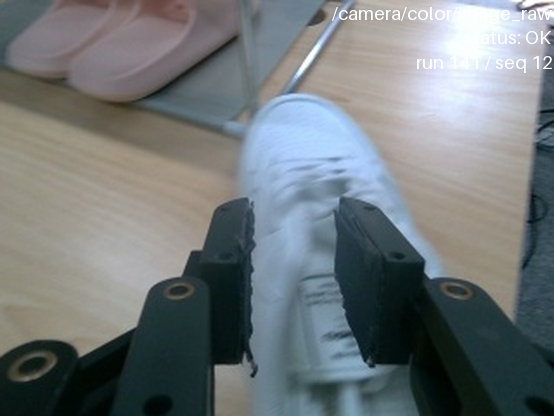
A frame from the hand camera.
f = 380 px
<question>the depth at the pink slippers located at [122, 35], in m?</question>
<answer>Its depth is about 0.367 m.</answer>
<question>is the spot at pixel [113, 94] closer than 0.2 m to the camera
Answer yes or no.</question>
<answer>No</answer>
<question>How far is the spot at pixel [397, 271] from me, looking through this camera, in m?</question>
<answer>About 0.075 m from the camera.</answer>
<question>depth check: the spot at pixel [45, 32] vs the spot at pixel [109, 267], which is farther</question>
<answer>The spot at pixel [45, 32] is the more distant one.</answer>
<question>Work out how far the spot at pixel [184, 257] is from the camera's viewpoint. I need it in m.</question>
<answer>Its depth is about 0.259 m.</answer>
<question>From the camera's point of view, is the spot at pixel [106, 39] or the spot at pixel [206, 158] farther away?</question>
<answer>Probably the spot at pixel [106, 39].</answer>
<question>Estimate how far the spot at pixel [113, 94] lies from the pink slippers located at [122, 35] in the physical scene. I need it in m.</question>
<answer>Looks like 0.078 m.</answer>
